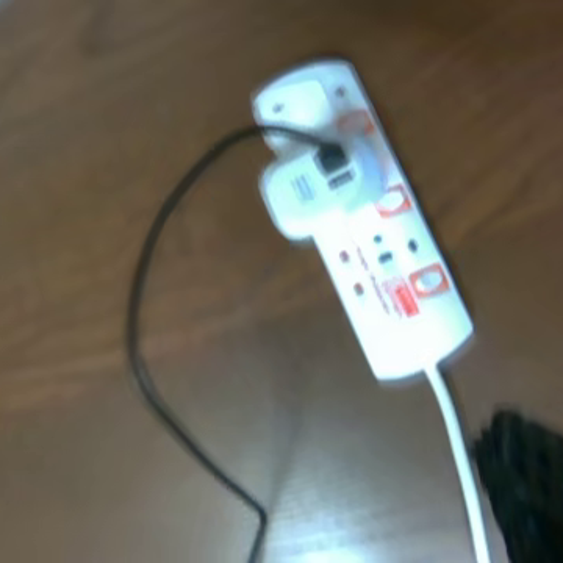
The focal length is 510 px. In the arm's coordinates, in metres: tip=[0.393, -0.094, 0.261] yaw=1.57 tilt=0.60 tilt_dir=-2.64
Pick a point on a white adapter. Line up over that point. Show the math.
White adapter: pixel (344, 205)
Spot straight below the gripper: (334, 364)
Error right in the image: about 0.013 m
Error up in the image: about 0.094 m
Image right, in the arm's axes = (cos(yaw), sin(yaw)) = (cos(1.57), sin(1.57)) = (0.001, 1.000)
Image up, in the arm's axes = (-sin(yaw), cos(yaw)) = (-1.000, 0.001)
Move = error right * image right + error up * image up = 0.013 * (0.001, 1.000) + 0.094 * (-1.000, 0.001) = (-0.094, 0.013) m
Goal = tip + move = (0.393, -0.094) + (-0.094, 0.013) = (0.299, -0.081) m
Length of the move = sqrt((-0.094)^2 + 0.013^2) = 0.095 m
Lined up before moving (within 0.02 m)? 0.095 >= 0.02, so no
